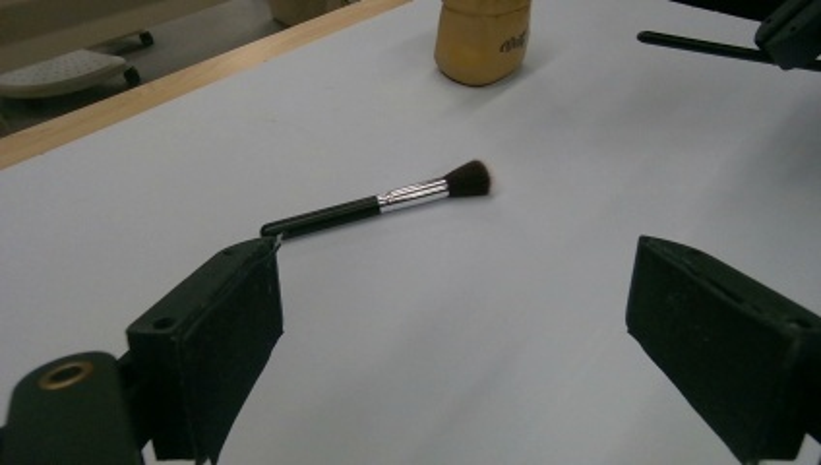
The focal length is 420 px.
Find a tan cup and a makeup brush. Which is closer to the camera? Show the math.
Tan cup: pixel (483, 24), depth ≈ 33.0 cm
Makeup brush: pixel (465, 183), depth ≈ 26.9 cm
Depths: 26.9 < 33.0
Answer: makeup brush
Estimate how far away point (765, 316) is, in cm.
6.4
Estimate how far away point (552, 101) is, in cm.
34.8
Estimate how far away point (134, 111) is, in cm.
40.0
